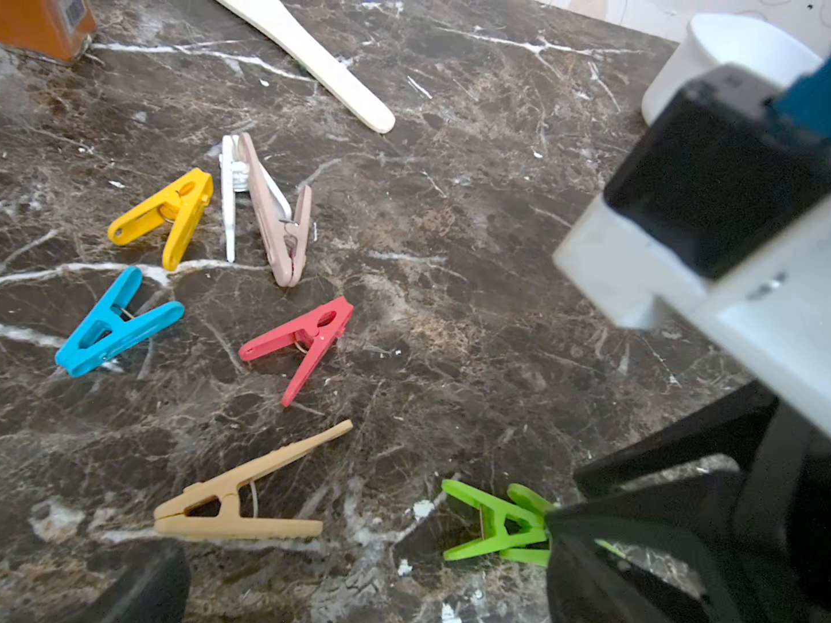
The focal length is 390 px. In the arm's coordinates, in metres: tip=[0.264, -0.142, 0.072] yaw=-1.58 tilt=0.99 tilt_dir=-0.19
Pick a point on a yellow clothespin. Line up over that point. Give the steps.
Yellow clothespin: at (180, 204)
Where the gripper would land: (322, 562)
Offset right in the picture ≈ -0.079 m
Offset up in the picture ≈ 0.146 m
Picture right, in the arm's axes = (cos(yaw), sin(yaw)) = (cos(-1.58), sin(-1.58)) = (-0.009, -1.000)
Picture up, in the arm's axes = (-sin(yaw), cos(yaw)) = (1.000, -0.009)
Move = offset right · picture right + offset up · picture up = -0.079 · (-0.009, -1.000) + 0.146 · (1.000, -0.009) = (0.147, 0.078) m
Goal = tip + move = (0.264, -0.142) + (0.147, 0.078) = (0.411, -0.064) m
Distance to move = √(0.147² + 0.078²) = 0.166 m
Lined up before moving (within 0.02 m)? 0.166 ≥ 0.02, so no
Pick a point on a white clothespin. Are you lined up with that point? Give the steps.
White clothespin: at (233, 168)
Where the gripper would land: (322, 562)
Offset right in the picture ≈ -0.059 m
Offset up in the picture ≈ 0.172 m
Picture right, in the arm's axes = (cos(yaw), sin(yaw)) = (cos(-1.58), sin(-1.58)) = (-0.009, -1.000)
Picture up, in the arm's axes = (-sin(yaw), cos(yaw)) = (1.000, -0.009)
Move = offset right · picture right + offset up · picture up = -0.059 · (-0.009, -1.000) + 0.172 · (1.000, -0.009) = (0.173, 0.057) m
Goal = tip + move = (0.264, -0.142) + (0.173, 0.057) = (0.437, -0.085) m
Distance to move = √(0.173² + 0.057²) = 0.182 m
Lined up (within 0.02 m)? 0.182 ≥ 0.02, so no
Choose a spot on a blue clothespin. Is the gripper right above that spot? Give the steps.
Blue clothespin: at (107, 335)
Where the gripper would land: (322, 562)
Offset right in the picture ≈ -0.098 m
Offset up in the picture ≈ 0.082 m
Picture right, in the arm's axes = (cos(yaw), sin(yaw)) = (cos(-1.58), sin(-1.58)) = (-0.009, -1.000)
Picture up, in the arm's axes = (-sin(yaw), cos(yaw)) = (1.000, -0.009)
Move = offset right · picture right + offset up · picture up = -0.098 · (-0.009, -1.000) + 0.082 · (1.000, -0.009) = (0.083, 0.097) m
Goal = tip + move = (0.264, -0.142) + (0.083, 0.097) = (0.347, -0.045) m
Distance to move = √(0.083² + 0.097²) = 0.128 m
Lined up (within 0.02 m)? 0.128 ≥ 0.02, so no
